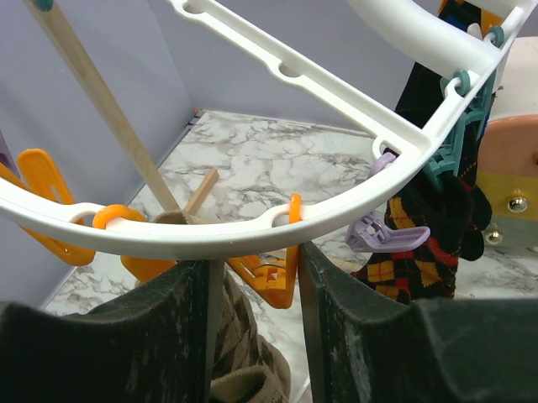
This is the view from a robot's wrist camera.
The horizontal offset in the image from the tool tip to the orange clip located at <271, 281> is 0.006 m right.
